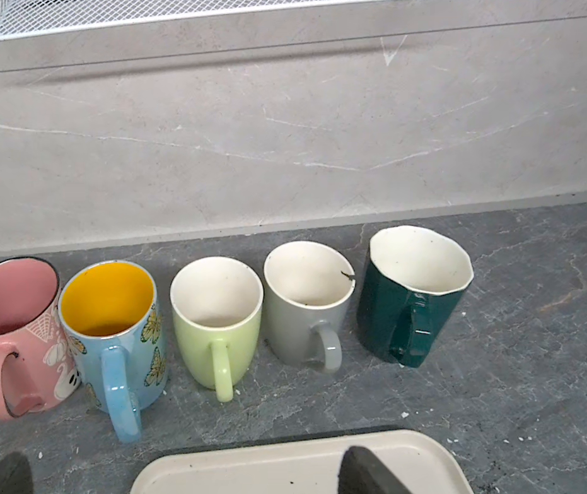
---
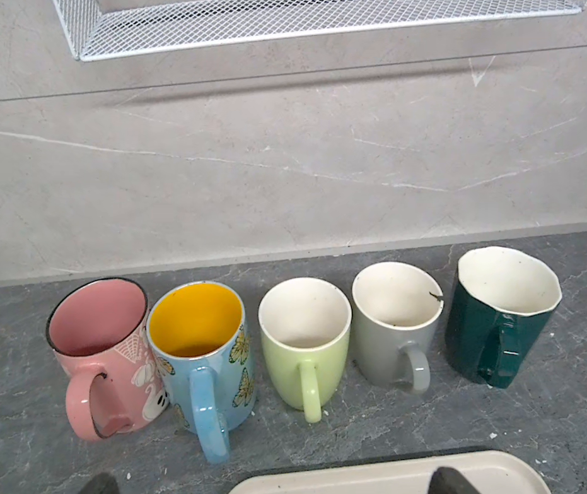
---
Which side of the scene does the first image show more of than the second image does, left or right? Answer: right
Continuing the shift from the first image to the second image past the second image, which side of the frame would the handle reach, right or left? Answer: right
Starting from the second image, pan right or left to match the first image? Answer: right
